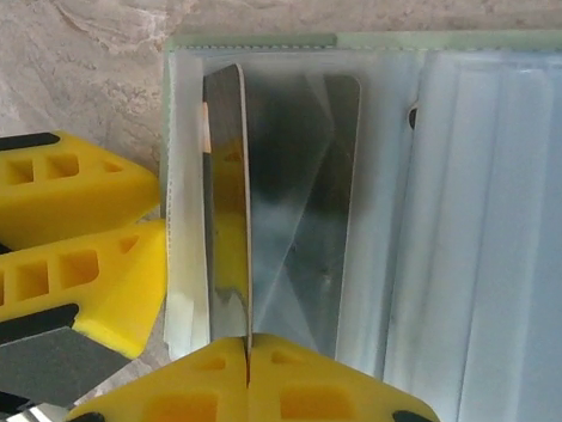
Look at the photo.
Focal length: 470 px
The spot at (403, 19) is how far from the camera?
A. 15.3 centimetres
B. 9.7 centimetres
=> B. 9.7 centimetres
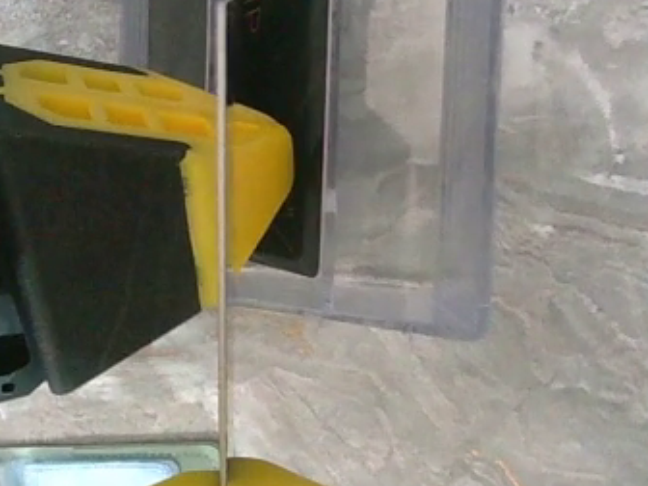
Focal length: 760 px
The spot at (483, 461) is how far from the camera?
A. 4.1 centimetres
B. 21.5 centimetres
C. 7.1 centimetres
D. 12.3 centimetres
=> B. 21.5 centimetres
